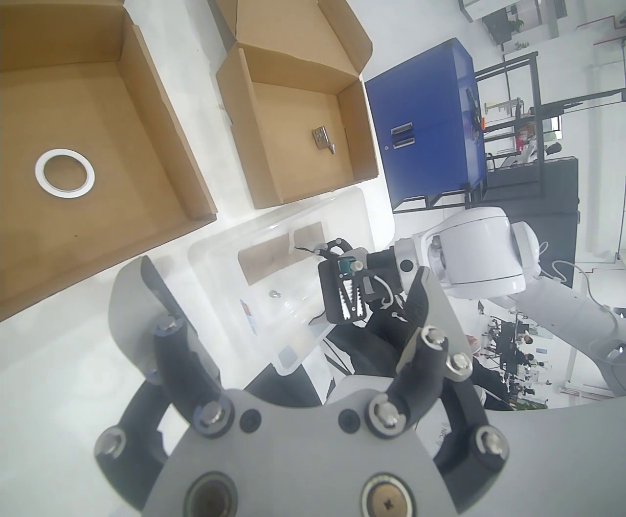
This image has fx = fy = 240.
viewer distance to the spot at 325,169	51.6cm
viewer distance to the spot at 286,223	44.5cm
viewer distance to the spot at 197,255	33.1cm
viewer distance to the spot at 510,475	26.3cm
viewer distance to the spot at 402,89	109.6cm
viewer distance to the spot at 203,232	33.7cm
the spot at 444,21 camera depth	359.9cm
